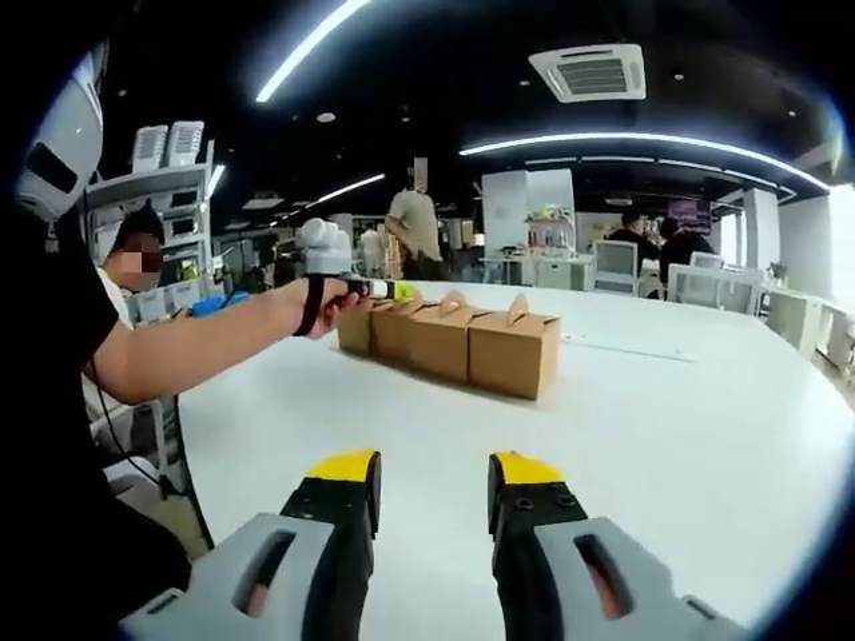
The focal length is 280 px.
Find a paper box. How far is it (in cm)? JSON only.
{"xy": [515, 341], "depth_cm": 31.8}
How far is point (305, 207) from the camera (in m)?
4.798
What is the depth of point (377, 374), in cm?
42.4
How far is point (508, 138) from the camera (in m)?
3.306
